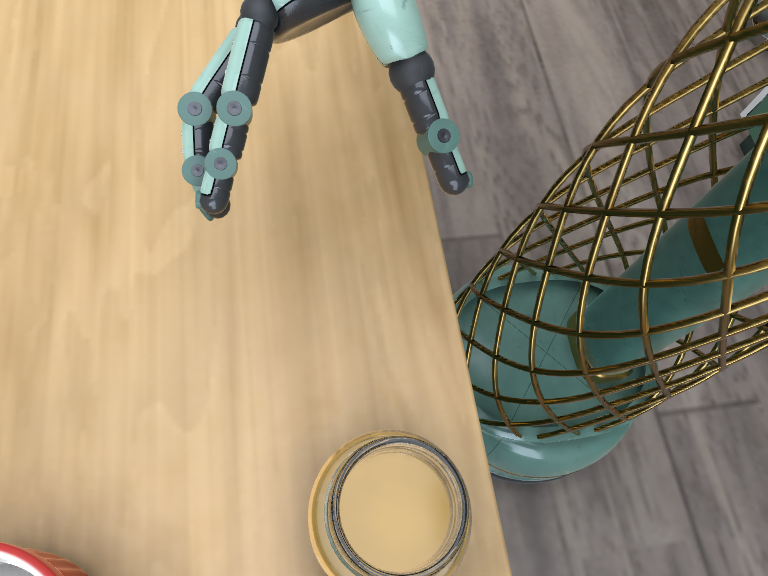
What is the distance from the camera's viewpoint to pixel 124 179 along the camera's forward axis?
33.2 centimetres

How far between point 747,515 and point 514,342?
60.6cm

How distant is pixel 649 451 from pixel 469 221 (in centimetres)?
61.6

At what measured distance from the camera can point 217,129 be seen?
231 millimetres

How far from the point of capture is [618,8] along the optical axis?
1755mm

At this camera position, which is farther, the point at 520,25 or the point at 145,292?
the point at 520,25

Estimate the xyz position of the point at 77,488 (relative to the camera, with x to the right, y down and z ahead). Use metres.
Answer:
(-0.134, 0.088, 0.266)

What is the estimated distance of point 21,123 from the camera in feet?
1.116

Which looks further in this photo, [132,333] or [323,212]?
[323,212]

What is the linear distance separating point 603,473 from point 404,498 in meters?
1.100

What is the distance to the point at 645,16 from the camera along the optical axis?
1752 millimetres

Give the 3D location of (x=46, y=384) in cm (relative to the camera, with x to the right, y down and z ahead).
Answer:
(-15.7, 4.5, 28.3)

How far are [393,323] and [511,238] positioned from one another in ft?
1.881

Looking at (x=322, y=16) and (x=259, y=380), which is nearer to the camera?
(x=322, y=16)

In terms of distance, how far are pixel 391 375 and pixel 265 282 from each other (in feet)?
0.266

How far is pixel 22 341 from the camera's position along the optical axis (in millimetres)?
290

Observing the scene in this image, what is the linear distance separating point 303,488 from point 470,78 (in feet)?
4.860

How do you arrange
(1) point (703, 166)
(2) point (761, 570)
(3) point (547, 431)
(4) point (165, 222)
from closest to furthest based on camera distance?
(4) point (165, 222), (3) point (547, 431), (2) point (761, 570), (1) point (703, 166)

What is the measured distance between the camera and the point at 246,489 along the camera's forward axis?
10.75 inches

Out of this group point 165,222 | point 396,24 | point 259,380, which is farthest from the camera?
point 165,222

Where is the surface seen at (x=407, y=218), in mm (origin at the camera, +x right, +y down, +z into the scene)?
(13, -39, 340)

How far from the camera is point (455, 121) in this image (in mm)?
1523

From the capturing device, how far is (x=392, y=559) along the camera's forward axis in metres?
0.214
